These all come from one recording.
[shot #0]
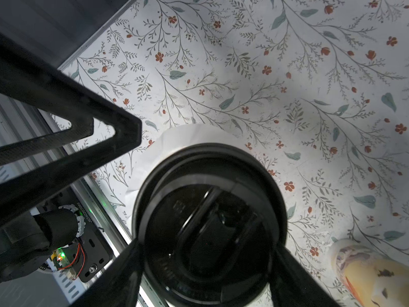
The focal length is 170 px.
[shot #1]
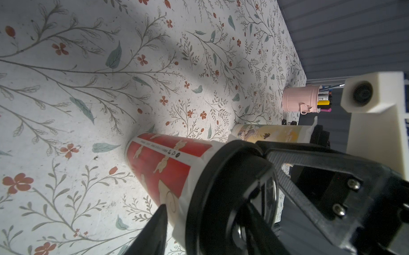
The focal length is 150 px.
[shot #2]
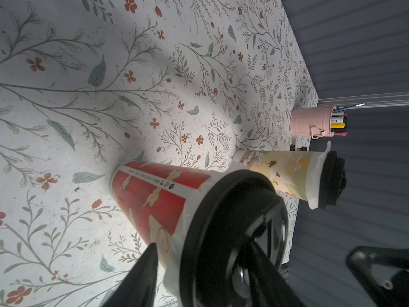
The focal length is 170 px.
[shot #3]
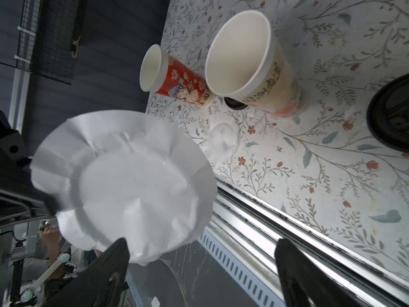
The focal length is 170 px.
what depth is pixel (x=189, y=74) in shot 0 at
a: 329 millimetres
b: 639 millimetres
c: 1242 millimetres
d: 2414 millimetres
a
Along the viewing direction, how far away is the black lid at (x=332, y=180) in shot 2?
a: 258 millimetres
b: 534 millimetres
a
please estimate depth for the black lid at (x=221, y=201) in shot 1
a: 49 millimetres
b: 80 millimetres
b
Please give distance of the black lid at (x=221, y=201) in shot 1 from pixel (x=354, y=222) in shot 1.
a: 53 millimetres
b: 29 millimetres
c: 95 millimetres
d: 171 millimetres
c
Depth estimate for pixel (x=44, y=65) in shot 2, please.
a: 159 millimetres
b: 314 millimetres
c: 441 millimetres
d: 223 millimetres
a
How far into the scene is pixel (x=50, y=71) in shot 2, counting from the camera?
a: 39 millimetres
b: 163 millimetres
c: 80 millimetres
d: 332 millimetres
b
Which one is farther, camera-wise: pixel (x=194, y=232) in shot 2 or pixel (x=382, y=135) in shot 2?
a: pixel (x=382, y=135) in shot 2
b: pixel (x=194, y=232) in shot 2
a
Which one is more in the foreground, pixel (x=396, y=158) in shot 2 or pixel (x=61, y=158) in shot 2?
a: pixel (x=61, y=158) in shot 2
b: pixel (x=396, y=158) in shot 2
a
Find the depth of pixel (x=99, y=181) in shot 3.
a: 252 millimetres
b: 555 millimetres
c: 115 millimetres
c
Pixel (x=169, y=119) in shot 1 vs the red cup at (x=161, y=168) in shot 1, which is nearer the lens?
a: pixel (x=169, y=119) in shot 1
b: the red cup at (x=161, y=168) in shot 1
b
